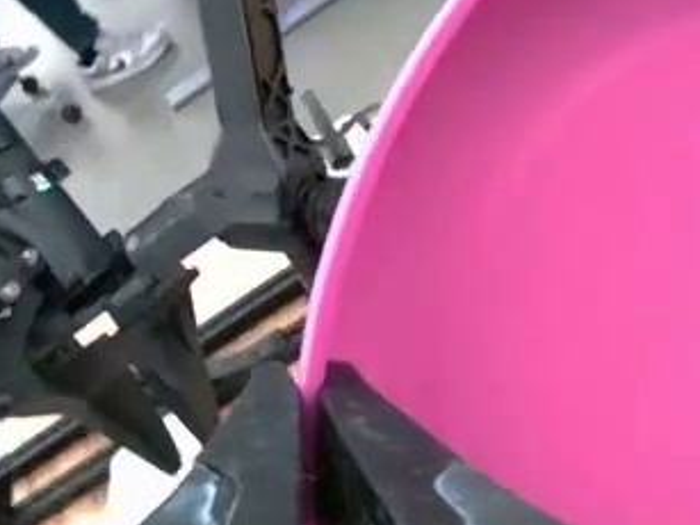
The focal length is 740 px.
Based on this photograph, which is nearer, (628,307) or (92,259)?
(628,307)

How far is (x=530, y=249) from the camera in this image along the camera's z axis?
0.133m

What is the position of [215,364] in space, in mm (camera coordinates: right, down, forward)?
(-109, 82, 588)

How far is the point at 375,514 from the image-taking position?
0.230 feet

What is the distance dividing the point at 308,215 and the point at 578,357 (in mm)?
359

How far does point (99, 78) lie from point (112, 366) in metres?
2.305

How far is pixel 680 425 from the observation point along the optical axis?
0.466 ft

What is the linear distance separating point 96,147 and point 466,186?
222.8 centimetres

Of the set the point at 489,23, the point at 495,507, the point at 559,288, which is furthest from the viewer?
the point at 559,288

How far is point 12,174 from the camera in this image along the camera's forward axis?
28.2 cm

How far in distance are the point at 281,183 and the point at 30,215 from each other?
209mm

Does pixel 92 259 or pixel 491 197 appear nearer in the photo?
pixel 491 197

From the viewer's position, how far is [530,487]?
0.439 ft

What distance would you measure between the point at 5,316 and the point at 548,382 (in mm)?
190

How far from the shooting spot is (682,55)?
133 mm

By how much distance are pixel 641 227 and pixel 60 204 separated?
0.230 m

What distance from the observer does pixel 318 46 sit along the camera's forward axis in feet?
6.394

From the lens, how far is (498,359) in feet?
0.434

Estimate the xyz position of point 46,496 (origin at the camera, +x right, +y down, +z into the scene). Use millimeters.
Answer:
(-256, 199, 591)

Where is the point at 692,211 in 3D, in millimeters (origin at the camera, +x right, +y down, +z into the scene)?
(58, -9, 139)

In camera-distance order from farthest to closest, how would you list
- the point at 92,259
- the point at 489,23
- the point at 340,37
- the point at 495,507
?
the point at 340,37 > the point at 92,259 > the point at 489,23 > the point at 495,507

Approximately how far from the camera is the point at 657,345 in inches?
5.53
